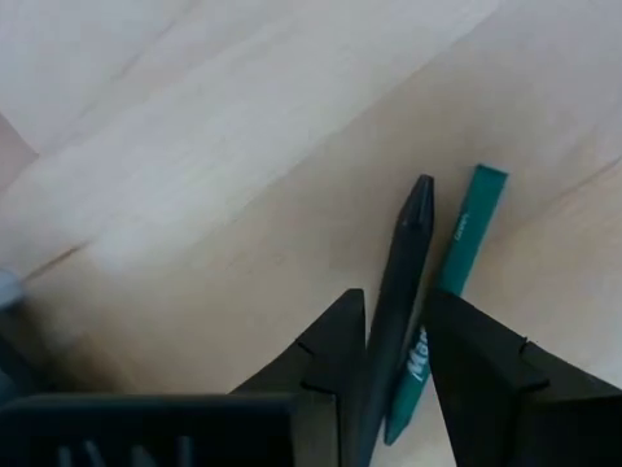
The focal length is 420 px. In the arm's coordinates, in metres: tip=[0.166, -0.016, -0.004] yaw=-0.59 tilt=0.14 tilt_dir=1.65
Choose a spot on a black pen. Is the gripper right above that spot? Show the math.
Black pen: at (399, 301)
Spot straight below the gripper: (392, 306)
Offset right in the image ≈ 0.002 m
Offset up in the image ≈ 0.002 m
Image right, in the arm's axes = (cos(yaw), sin(yaw)) = (cos(-0.59), sin(-0.59)) = (0.831, -0.556)
Image up, in the arm's axes = (-sin(yaw), cos(yaw)) = (0.556, 0.831)
Move = offset right * image right + offset up * image up = 0.002 * (0.831, -0.556) + 0.002 * (0.556, 0.831) = (0.003, 0.001) m
New position = tip + move = (0.166, -0.016) + (0.003, 0.001) = (0.169, -0.015) m
Length of the move = sqrt(0.003^2 + 0.001^2) = 0.003 m
Lined up (within 0.02 m)? 0.003 < 0.02, so yes
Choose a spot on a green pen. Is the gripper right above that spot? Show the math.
Green pen: at (467, 247)
Spot straight below the gripper: (392, 306)
Offset right in the image ≈ 0.019 m
Offset up in the image ≈ 0.016 m
Image right, in the arm's axes = (cos(yaw), sin(yaw)) = (cos(-0.59), sin(-0.59)) = (0.831, -0.556)
Image up, in the arm's axes = (-sin(yaw), cos(yaw)) = (0.556, 0.831)
Move = offset right * image right + offset up * image up = 0.019 * (0.831, -0.556) + 0.016 * (0.556, 0.831) = (0.025, 0.003) m
New position = tip + move = (0.166, -0.016) + (0.025, 0.003) = (0.191, -0.013) m
Length of the move = sqrt(0.025^2 + 0.003^2) = 0.025 m
Lined up (within 0.02 m)? 0.025 >= 0.02, so no
